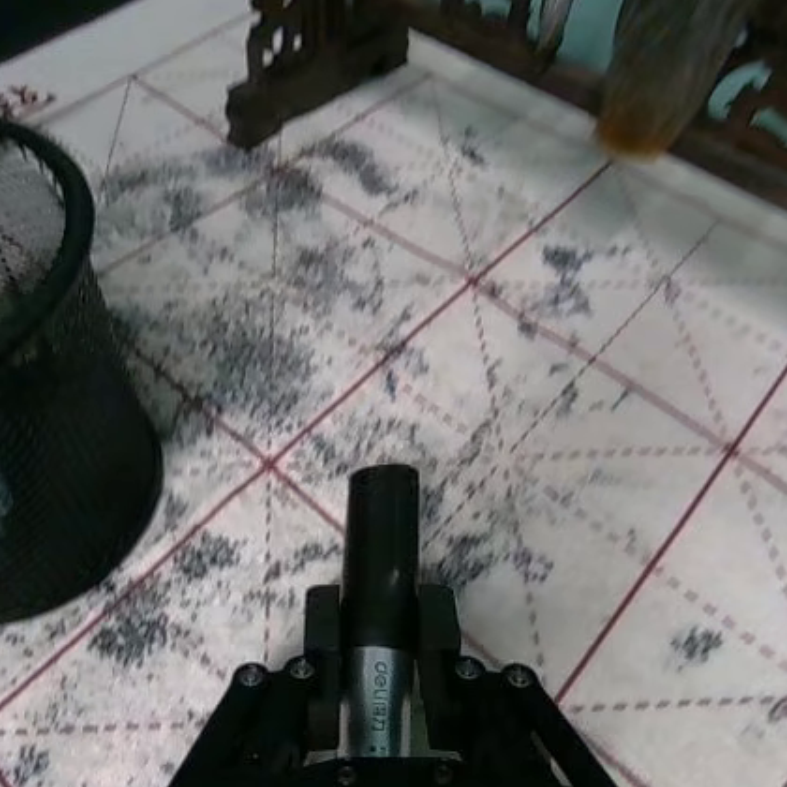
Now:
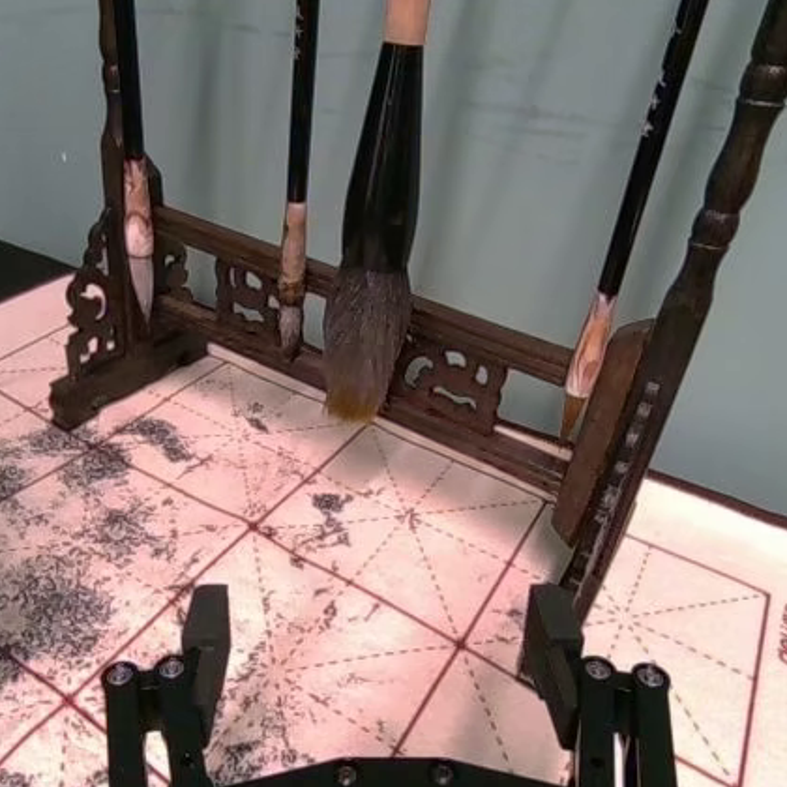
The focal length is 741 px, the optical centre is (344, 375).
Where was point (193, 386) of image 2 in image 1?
[392, 103]
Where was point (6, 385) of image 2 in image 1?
[173, 90]
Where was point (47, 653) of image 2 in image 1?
[242, 409]
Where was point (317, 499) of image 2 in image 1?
[549, 253]
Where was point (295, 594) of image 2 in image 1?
[526, 368]
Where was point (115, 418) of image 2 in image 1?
[300, 138]
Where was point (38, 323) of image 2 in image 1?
[204, 15]
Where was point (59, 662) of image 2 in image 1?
[256, 421]
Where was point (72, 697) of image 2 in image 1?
[273, 462]
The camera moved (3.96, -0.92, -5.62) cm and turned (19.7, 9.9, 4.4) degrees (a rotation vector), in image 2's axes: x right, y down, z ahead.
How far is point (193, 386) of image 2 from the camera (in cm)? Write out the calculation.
Same point in image 1: (392, 103)
Lens distortion: small
With the camera's turn undone = (392, 103) rotated by (-19.7, -9.9, -4.4) degrees = (253, 371)
Shift in x = 253 − 193 = 60 px
Pixels from centre = 253 − 344 = -91 px
Depth = (focal length × move right − pixels from centre × move ahead) ÷ shift = (741 × 3.96 − (-91) × (-5.62)) ÷ 60 = (2934.36 − 511.42) ÷ 60 = 2422.94 ÷ 60 = 40.4 cm
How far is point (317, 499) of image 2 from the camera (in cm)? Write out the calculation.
Same point in image 1: (549, 253)
Lens distortion: small
With the camera's turn undone = (549, 253) rotated by (-19.7, -9.9, -4.4) degrees = (415, 500)
Shift in x = 415 − 317 = 98 px
Pixels from centre = 415 − 344 = 71 px
Depth = (focal length × move right − pixels from centre × move ahead) ÷ shift = (741 × 3.96 − 71 × (-5.62)) ÷ 98 = (2934.36 − (-399.02)) ÷ 98 = 3333.38 ÷ 98 = 34.0 cm
